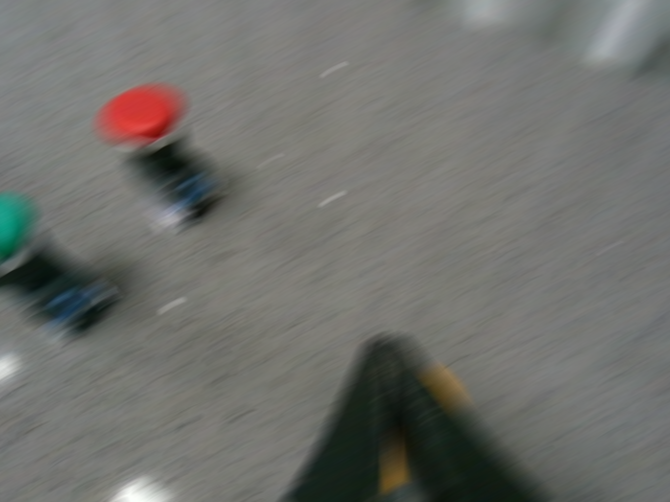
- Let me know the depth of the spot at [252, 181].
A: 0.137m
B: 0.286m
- B
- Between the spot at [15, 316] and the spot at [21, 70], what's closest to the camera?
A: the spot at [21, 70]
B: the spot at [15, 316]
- B
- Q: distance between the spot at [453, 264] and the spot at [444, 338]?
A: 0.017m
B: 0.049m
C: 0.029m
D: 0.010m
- B
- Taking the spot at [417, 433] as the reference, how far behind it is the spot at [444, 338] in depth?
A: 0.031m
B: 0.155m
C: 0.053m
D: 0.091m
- B
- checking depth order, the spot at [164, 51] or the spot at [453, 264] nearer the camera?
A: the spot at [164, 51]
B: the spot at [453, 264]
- B
